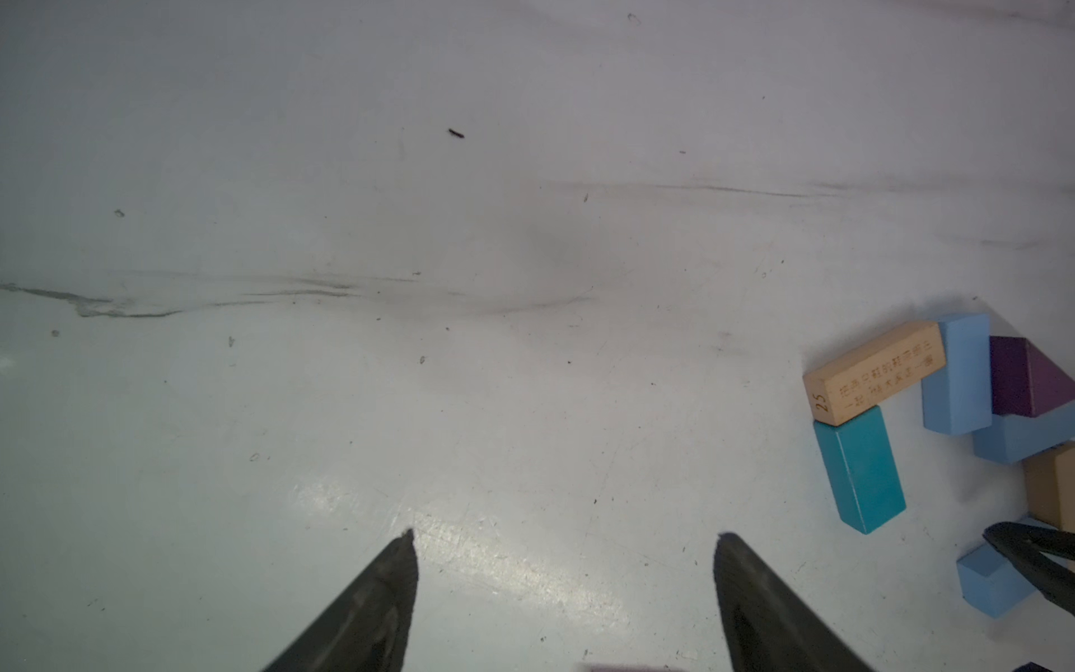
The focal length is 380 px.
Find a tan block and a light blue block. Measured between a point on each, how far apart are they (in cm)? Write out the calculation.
Tan block: pixel (886, 365), depth ~ 19.4 cm
Light blue block: pixel (957, 390), depth ~ 20.3 cm
Offset in the image plane ~ 4.9 cm
Depth offset = 20.3 - 19.4 = 0.9 cm
Distance = sqrt(offset in the image plane**2 + depth offset**2) = sqrt(4.9**2 + 0.9**2) = 5.0 cm
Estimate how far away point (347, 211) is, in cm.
15.1
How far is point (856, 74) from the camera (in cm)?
19.3
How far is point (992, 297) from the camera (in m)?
0.223
